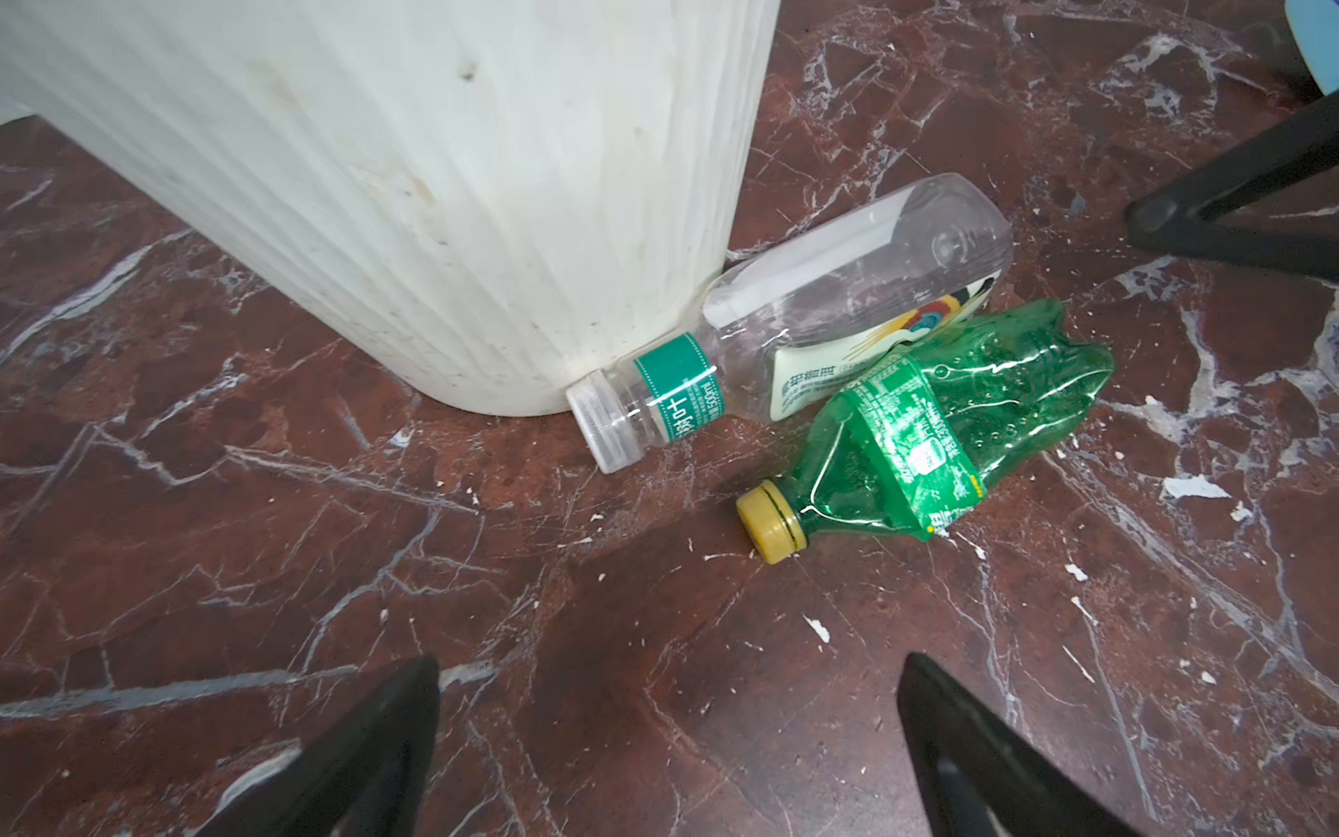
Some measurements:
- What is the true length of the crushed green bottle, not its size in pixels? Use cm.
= 15.3
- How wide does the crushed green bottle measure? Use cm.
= 6.7
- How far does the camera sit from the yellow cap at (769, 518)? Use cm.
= 19.0
